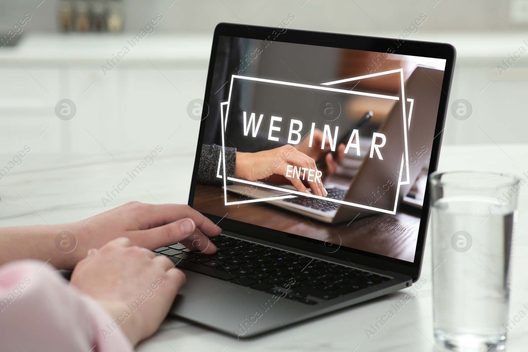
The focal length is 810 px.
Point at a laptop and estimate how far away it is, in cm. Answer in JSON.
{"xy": [285, 240], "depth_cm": 81.0}
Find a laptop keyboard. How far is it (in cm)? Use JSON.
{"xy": [273, 270], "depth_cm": 72.4}
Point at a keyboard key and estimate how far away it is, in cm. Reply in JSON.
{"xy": [202, 269], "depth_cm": 72.5}
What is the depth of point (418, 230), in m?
0.73
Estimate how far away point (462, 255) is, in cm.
59.7
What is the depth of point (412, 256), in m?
0.73
